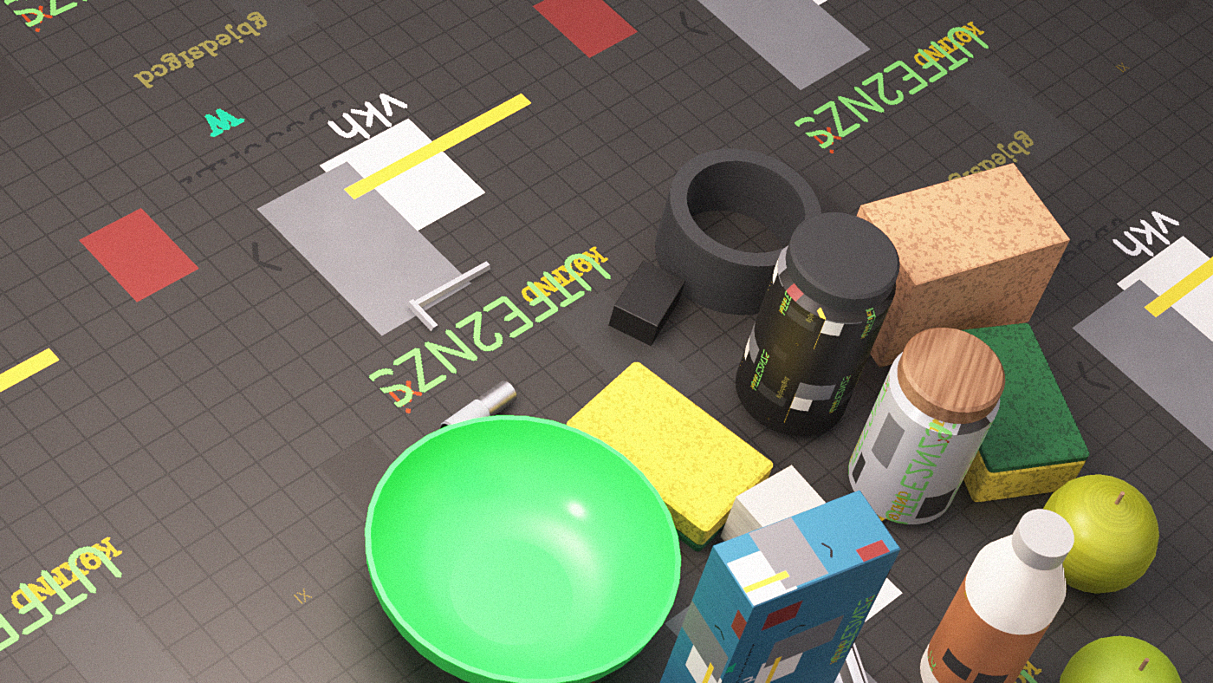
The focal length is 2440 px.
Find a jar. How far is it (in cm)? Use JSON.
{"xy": [817, 323], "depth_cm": 139.0}
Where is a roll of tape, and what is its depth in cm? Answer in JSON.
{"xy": [738, 192], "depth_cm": 156.9}
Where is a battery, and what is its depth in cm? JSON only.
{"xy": [485, 404], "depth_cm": 143.3}
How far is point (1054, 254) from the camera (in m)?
1.51
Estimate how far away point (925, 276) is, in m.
1.47
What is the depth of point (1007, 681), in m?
1.35
